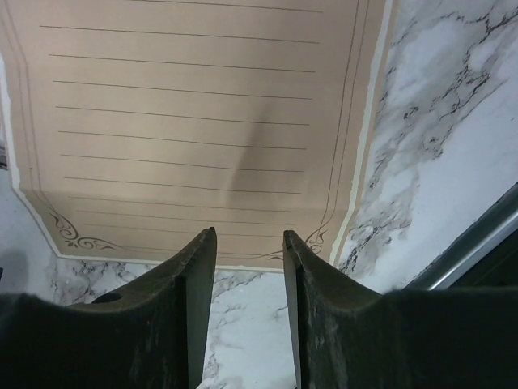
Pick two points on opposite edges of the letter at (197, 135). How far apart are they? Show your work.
Real size ~ 19.3 cm
Opposite edges: (6, 135), (358, 135)
Size in the image = 358 - 6 = 352 px
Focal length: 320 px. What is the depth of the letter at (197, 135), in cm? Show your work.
Depth = focal length * real size / size in the image = 320 * 19.3 / 352 = 17.5 cm
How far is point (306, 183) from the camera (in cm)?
18.3
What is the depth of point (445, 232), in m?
0.197
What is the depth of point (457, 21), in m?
0.143
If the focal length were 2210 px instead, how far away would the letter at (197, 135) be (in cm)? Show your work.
Depth = focal length * real size / size in the image = 2210 * 19.3 / 352 = 121.2 cm
